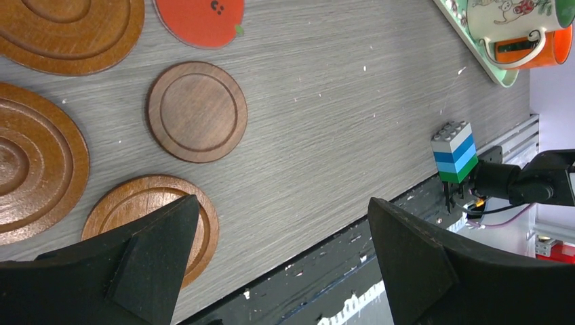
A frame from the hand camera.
**What's the distance to the point at column 159, row 107 from the camera position?**
Its depth is about 0.242m.

**If I'm looking through this camera, how far away is the point at column 157, row 277?**
Maybe 0.101m.

**Depth to the point at column 319, row 128, please.**
Estimated at 0.341m.

**I want to know how far the point at column 440, row 149 is from the point at column 157, row 277.**
The distance is about 0.463m.

**What's the camera's distance to the point at column 90, row 224?**
About 0.222m.

